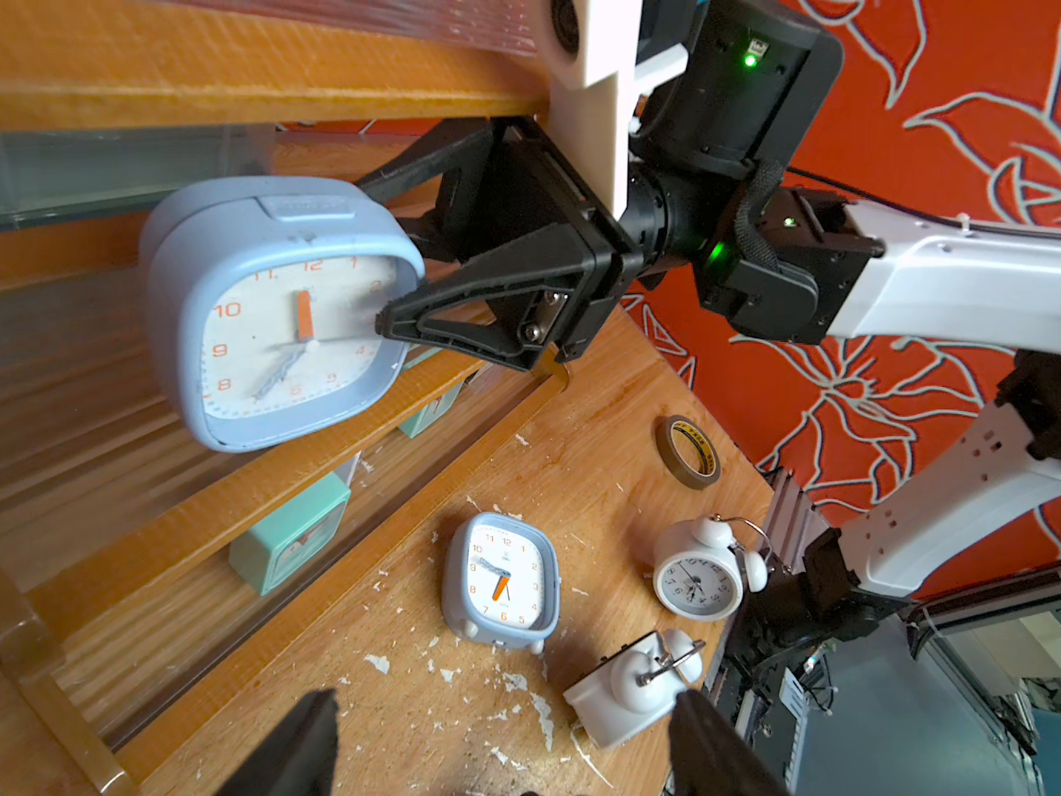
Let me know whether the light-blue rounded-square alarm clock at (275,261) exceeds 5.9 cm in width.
yes

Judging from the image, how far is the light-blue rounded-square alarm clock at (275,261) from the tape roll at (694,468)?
That's roughly 63.0 cm.

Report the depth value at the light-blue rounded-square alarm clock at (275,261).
About 14.0 cm from the camera.

